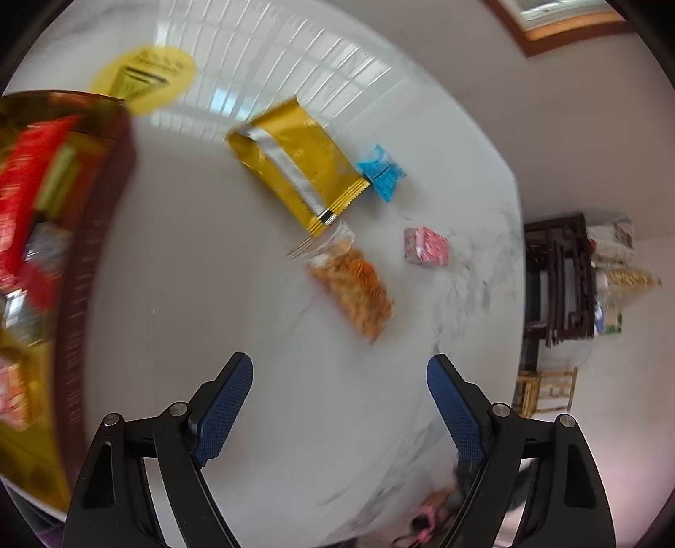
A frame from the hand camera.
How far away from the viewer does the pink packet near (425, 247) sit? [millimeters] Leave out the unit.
232
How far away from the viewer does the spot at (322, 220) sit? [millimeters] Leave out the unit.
182
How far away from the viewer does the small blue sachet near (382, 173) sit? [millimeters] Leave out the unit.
214
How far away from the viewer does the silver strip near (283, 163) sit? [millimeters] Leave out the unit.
164
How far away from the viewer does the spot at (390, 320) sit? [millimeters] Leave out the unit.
229
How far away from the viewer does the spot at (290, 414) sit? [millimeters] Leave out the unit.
171
